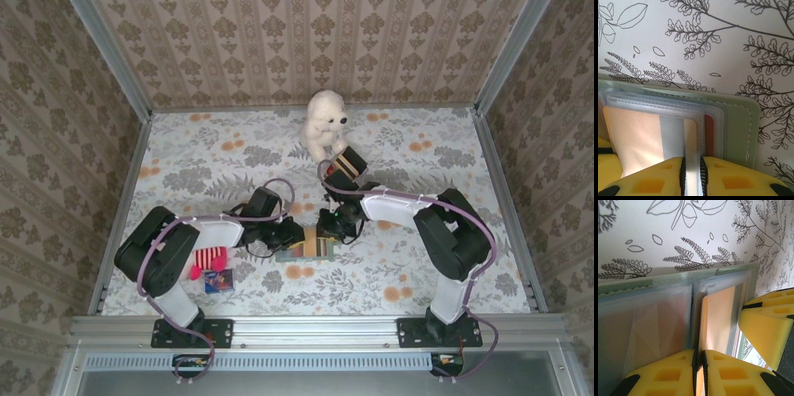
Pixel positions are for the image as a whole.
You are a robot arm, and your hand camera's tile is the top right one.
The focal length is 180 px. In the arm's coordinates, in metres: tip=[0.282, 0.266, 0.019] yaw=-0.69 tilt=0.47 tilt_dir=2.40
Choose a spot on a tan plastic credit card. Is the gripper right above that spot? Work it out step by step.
Tan plastic credit card: at (641, 135)
Spot straight below the gripper: (696, 160)
Offset right in the image ≈ -0.031 m
Offset up in the image ≈ 0.009 m
Image right, in the arm's axes = (cos(yaw), sin(yaw)) = (cos(-0.69), sin(-0.69)) = (0.771, -0.637)
Image up, in the arm's axes = (-sin(yaw), cos(yaw)) = (0.637, 0.771)
Move = offset right * image right + offset up * image up = -0.031 * (0.771, -0.637) + 0.009 * (0.637, 0.771) = (-0.018, 0.027) m
Goal = tip + move = (0.282, 0.266) + (-0.018, 0.027) = (0.264, 0.293) m
Length of the move = sqrt((-0.018)^2 + 0.027^2) = 0.032 m
Lined up (within 0.02 m)? 0.032 >= 0.02, so no
